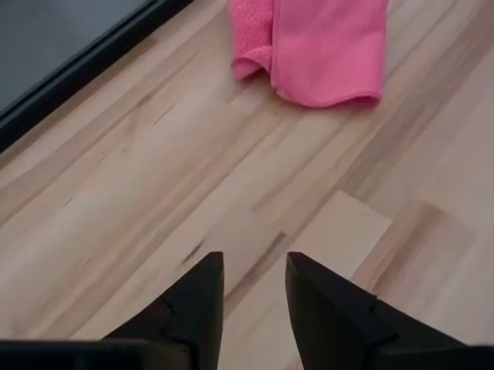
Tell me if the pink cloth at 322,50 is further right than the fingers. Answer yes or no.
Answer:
Yes
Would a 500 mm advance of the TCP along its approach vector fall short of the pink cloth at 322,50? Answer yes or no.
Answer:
No
